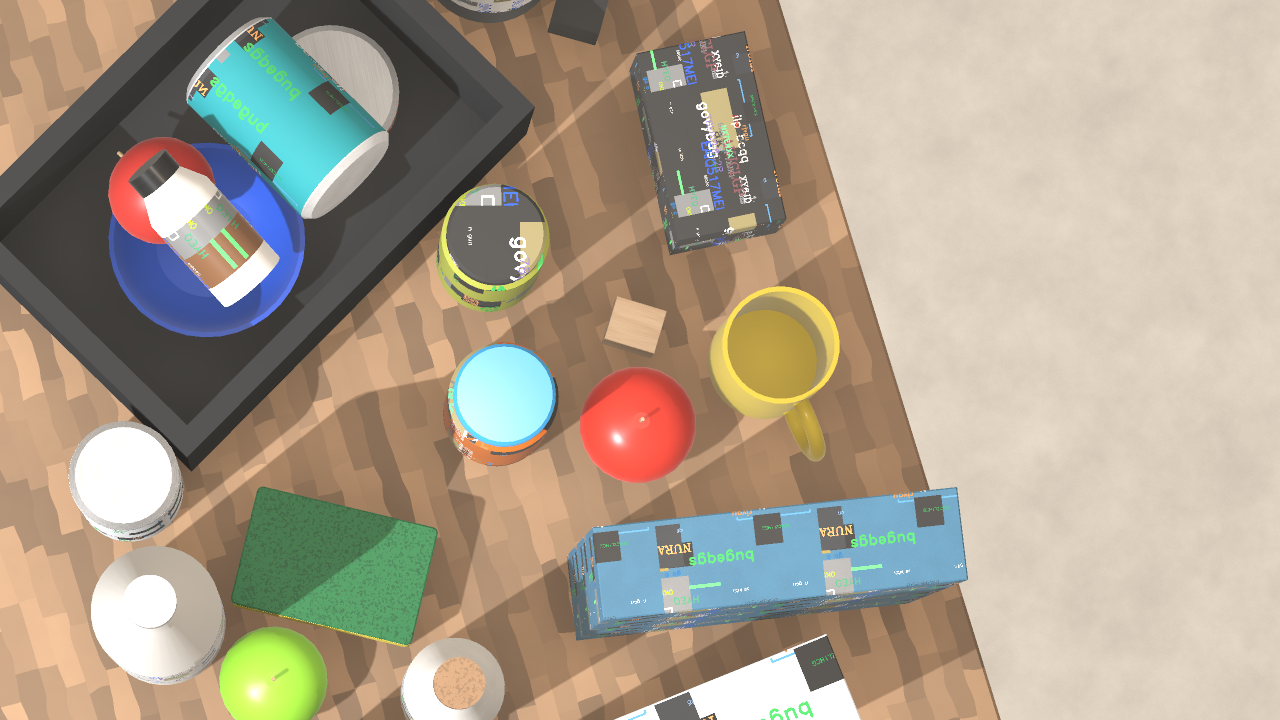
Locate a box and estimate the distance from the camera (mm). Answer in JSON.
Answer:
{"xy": [766, 563], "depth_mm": 2887}

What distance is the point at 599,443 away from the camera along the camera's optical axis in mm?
3124

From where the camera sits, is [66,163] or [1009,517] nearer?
[66,163]

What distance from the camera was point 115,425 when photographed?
3.04 metres

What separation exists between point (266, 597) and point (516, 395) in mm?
215

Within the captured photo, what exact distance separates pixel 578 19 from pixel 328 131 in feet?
0.62

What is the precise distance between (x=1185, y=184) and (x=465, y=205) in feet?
4.09

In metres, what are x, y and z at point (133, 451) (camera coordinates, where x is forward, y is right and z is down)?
(3.038, -0.305, 0.055)

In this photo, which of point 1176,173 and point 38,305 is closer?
point 38,305

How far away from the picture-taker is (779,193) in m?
3.13

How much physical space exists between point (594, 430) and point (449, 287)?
0.13m

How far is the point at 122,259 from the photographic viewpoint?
314.0 cm

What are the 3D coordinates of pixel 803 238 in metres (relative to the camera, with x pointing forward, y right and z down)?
(3.200, 0.104, -0.077)

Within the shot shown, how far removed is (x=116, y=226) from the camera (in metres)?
3.13

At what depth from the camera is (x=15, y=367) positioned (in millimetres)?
3160

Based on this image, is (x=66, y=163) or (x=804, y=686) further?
(x=66, y=163)

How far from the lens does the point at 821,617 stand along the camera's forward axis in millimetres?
3178

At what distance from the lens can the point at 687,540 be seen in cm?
288.5
